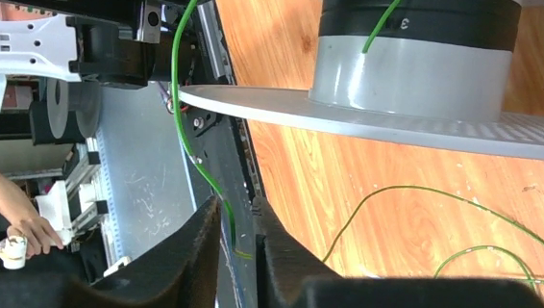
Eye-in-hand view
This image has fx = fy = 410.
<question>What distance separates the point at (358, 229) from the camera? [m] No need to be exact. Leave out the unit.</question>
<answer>0.35</answer>
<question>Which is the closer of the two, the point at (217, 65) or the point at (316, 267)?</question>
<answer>point at (316, 267)</answer>
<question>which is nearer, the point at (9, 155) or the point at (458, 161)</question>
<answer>point at (458, 161)</answer>
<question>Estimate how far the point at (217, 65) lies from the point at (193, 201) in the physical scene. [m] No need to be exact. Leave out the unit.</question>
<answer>0.19</answer>
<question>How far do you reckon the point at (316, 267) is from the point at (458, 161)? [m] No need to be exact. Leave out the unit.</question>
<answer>0.23</answer>
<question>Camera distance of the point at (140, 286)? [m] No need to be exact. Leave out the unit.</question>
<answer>0.07</answer>
